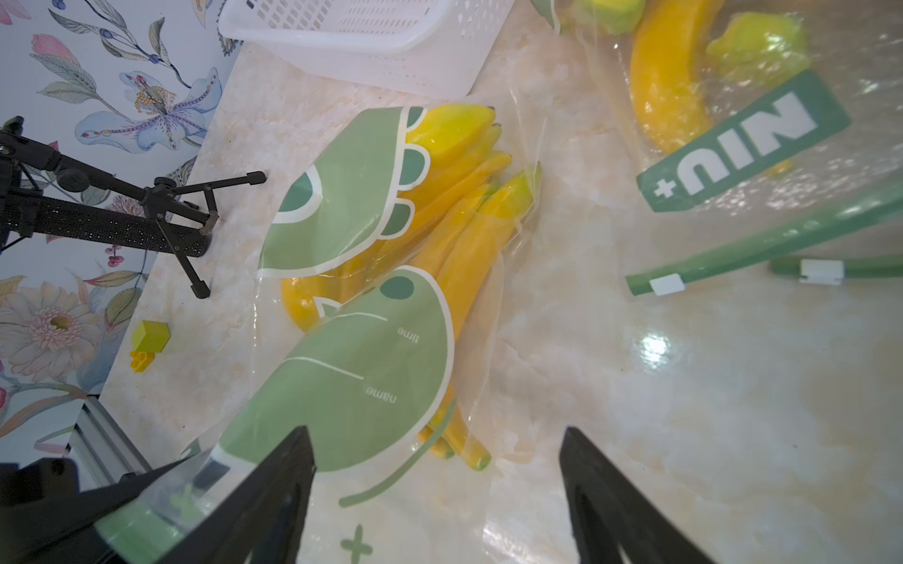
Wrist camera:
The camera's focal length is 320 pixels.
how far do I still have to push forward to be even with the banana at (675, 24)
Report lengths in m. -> 0.142 metres
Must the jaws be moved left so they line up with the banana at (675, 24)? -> no
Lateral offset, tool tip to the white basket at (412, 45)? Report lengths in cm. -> 2.1 centimetres left
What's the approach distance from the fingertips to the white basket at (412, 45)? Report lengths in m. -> 0.188 metres
